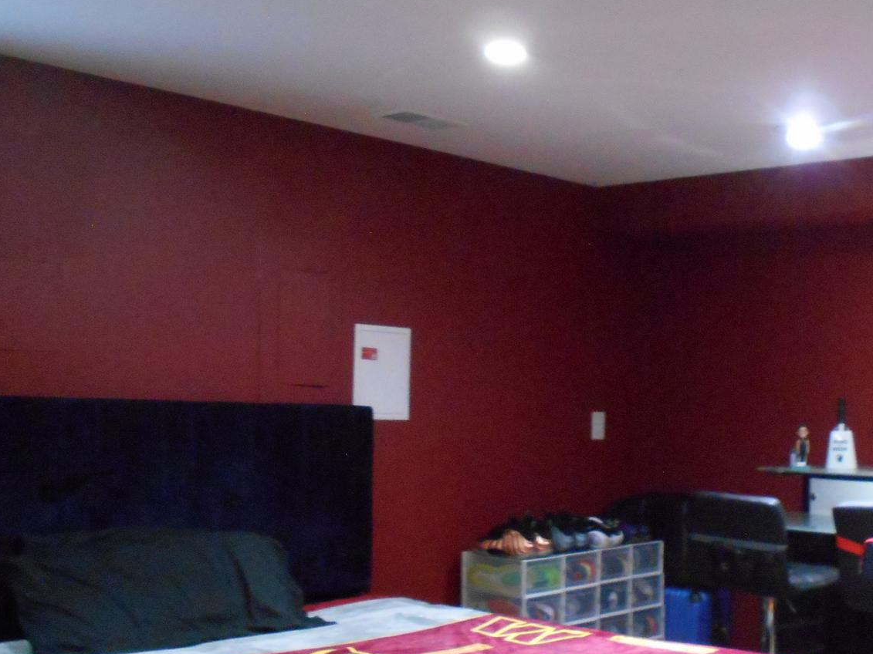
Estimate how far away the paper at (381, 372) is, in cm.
460.1
